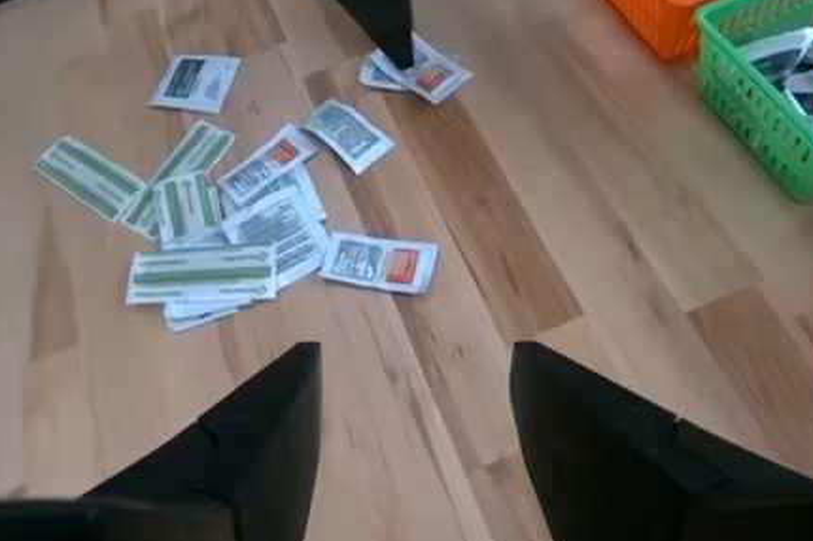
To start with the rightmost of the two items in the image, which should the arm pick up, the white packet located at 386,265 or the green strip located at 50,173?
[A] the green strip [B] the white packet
B
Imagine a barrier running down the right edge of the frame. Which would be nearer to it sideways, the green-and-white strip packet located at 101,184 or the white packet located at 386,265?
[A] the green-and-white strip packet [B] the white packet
B
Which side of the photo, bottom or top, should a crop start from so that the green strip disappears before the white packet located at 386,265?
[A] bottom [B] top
B
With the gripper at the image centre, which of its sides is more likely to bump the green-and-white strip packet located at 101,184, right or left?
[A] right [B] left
B
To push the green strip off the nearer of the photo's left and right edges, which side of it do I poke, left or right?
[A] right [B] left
A
